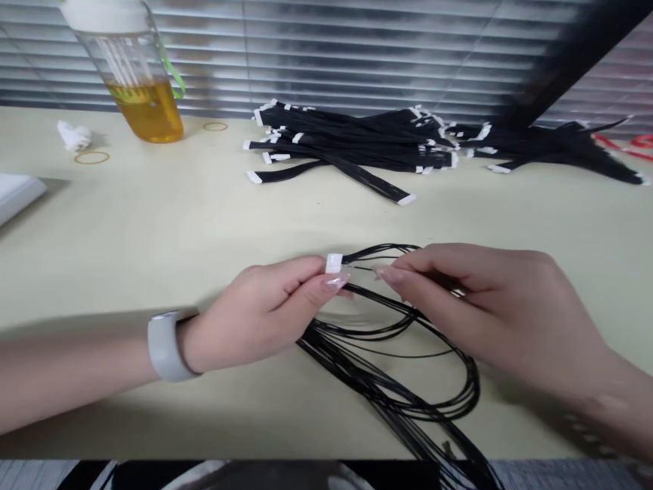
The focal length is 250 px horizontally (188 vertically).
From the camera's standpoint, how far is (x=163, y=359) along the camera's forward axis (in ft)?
0.403

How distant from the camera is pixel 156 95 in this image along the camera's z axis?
0.320 m

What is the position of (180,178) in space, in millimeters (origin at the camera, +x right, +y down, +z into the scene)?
(-197, -120, 309)

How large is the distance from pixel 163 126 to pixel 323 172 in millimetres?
266

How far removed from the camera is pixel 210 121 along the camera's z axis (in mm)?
444

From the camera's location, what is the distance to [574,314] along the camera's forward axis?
0.399 feet

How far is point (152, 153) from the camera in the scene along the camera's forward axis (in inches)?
13.42

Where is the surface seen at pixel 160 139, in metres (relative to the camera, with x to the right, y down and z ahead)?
(-0.264, -0.226, 0.362)

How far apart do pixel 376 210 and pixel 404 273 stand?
19.2 centimetres

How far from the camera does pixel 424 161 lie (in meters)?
0.408

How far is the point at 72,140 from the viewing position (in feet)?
0.999

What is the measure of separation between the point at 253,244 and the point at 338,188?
15.9 cm

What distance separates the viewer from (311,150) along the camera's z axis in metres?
0.371

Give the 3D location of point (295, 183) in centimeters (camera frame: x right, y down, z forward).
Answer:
(-4.4, -11.1, 33.6)

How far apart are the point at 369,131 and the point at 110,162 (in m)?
0.390

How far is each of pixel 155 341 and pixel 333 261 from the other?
12.1 centimetres

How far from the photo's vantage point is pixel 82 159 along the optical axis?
309 mm
